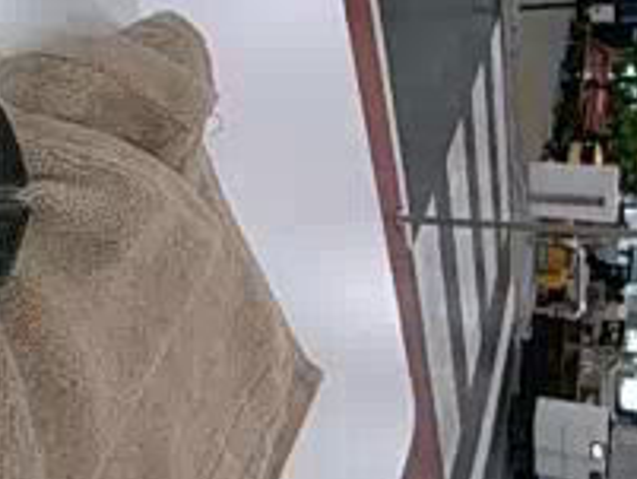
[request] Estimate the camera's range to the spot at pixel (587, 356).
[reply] About 30.1 feet.
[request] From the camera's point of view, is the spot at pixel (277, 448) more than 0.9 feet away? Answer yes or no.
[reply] Yes.
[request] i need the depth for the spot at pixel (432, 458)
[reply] About 15.7 feet.
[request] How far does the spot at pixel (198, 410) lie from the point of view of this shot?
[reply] About 1.1 feet.
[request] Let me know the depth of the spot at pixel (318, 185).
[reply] About 1.6 feet.
